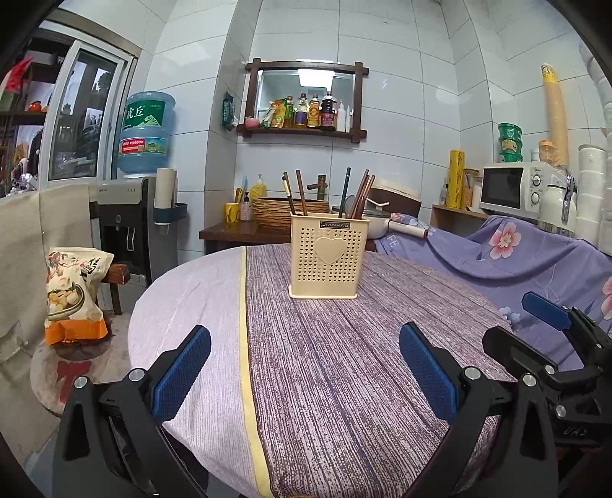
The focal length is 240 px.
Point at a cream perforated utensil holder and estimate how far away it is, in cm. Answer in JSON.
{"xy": [328, 246], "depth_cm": 41.2}
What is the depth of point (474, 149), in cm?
106.2
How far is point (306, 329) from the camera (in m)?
0.338
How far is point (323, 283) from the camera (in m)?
0.436
